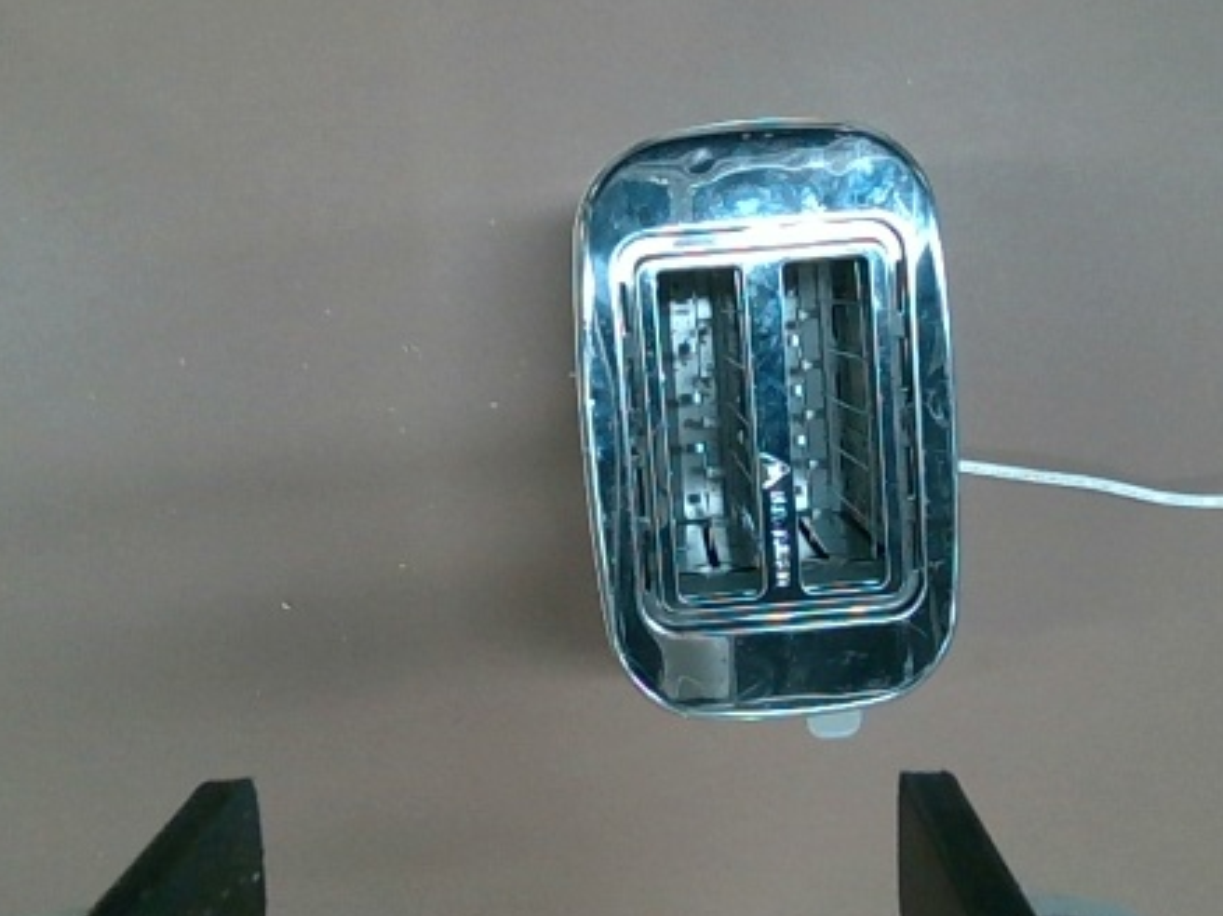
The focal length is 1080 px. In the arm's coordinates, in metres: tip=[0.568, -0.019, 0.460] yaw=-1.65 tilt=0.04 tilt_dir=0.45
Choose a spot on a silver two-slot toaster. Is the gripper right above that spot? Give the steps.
Silver two-slot toaster: pixel (766, 395)
Spot straight below the gripper: (634, 490)
Gap right in the picture ≈ 0.055 m
Gap up in the picture ≈ 0.039 m
Picture right, in the arm's axes = (cos(yaw), sin(yaw)) = (cos(-1.65), sin(-1.65)) = (-0.079, -0.997)
Picture up, in the arm's axes = (-sin(yaw), cos(yaw)) = (0.997, -0.079)
Move = gap right × picture right + gap up × picture up = 0.055 × (-0.079, -0.997) + 0.039 × (0.997, -0.079) = (0.035, -0.058) m
New position = tip + move = (0.568, -0.019) + (0.035, -0.058) = (0.603, -0.077) m
Length of the move = √(0.035² + (-0.058)²) = 0.068 m
Lined up (within 0.02 m)? 0.068 ≥ 0.02, so no
